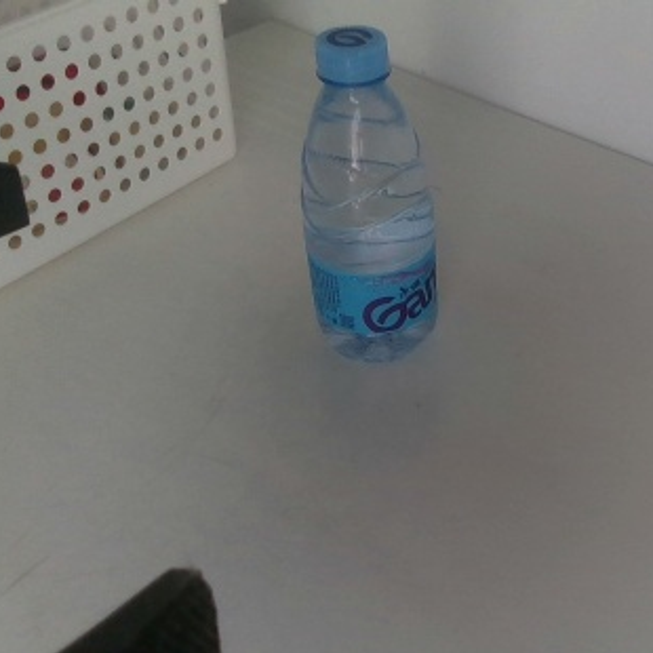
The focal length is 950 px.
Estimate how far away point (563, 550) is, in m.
0.420
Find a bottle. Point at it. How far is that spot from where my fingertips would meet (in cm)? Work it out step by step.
Where the fingertips would meet: at (512, 632), depth ≈ 11.9 cm
Bottle: at (369, 201), depth ≈ 44.1 cm
Ahead = object depth - fingertip depth = 44.1 - 11.9 = 32.2 cm
Right of the fingertips ≈ -4.8 cm
Down from the fingertips ≈ -11.3 cm
Straight-line distance = √(ahead² + right² + down²) = √(32.2² + (-4.8)² + (-11.3)²) = 34.5 cm
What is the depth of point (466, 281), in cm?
56.4
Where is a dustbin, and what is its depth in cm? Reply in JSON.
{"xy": [102, 127], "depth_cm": 56.4}
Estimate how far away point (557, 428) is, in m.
0.474
